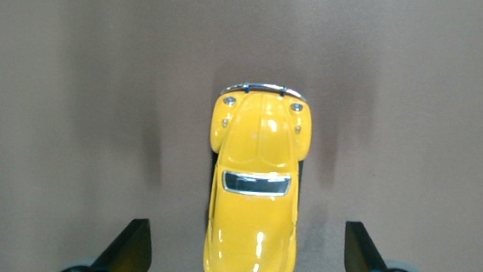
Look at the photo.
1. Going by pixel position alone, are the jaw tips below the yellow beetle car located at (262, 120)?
Yes
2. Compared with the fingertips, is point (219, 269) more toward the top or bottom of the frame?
Bottom
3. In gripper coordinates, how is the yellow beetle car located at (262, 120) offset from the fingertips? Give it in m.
Right 0.006 m; up 0.055 m; back 0.010 m
